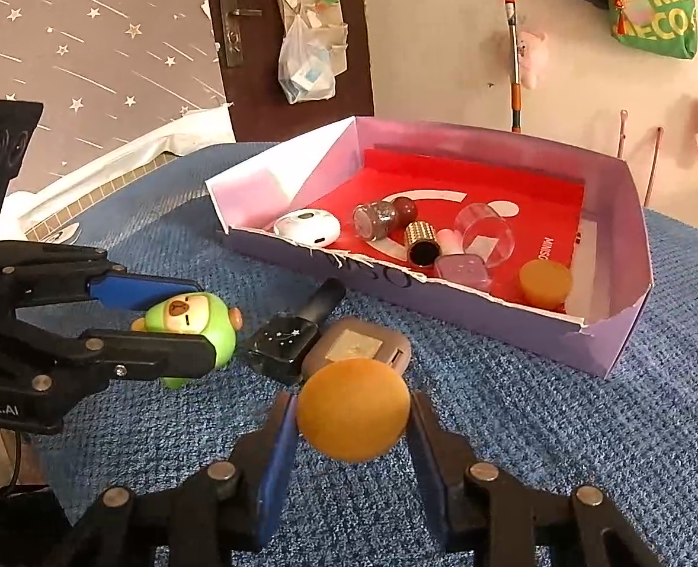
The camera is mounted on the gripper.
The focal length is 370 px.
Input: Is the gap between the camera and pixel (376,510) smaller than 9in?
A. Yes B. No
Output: A.
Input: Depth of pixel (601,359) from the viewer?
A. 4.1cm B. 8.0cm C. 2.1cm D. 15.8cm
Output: D.
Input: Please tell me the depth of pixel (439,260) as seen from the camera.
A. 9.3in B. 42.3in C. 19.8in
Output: A.
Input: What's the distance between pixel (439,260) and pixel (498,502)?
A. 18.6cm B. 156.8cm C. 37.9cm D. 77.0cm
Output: A.
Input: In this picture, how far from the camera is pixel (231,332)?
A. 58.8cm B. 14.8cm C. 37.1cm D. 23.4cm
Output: B.
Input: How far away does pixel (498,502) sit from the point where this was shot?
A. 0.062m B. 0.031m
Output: A.
